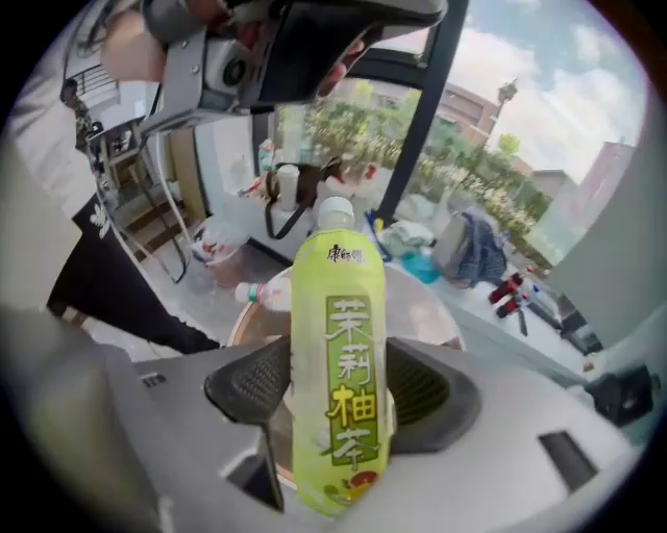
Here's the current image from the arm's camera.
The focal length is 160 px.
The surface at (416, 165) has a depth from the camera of 52.7 centimeters.
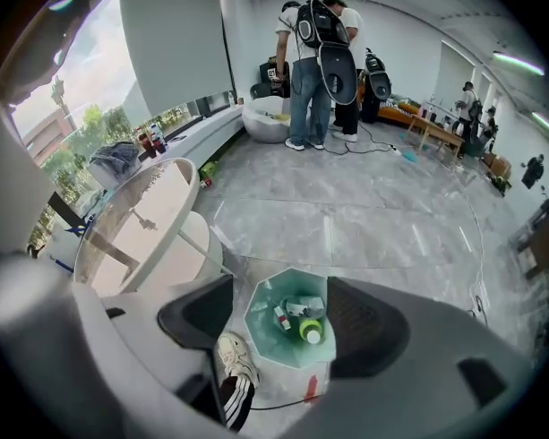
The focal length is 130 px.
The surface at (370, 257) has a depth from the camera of 58.3 centimeters.
